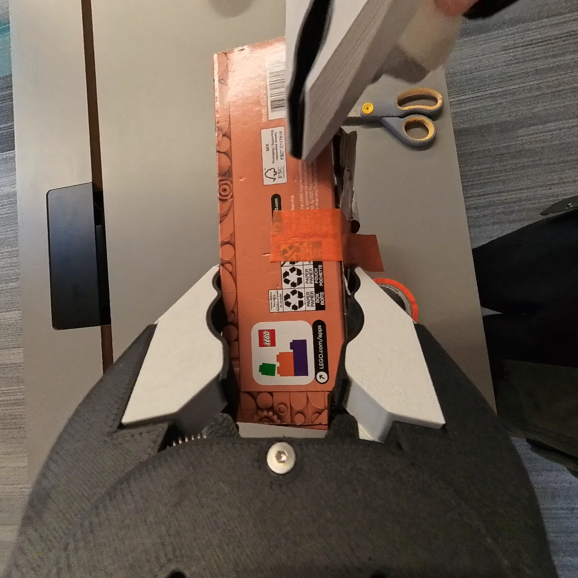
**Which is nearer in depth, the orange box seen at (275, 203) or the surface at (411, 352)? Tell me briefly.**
Looks like the surface at (411, 352).

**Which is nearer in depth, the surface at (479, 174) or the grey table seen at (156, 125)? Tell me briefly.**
Looks like the grey table seen at (156, 125).

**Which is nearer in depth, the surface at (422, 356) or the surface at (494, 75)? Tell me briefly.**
Looks like the surface at (422, 356).

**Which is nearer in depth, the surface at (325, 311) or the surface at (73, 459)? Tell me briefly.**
Looks like the surface at (73, 459).

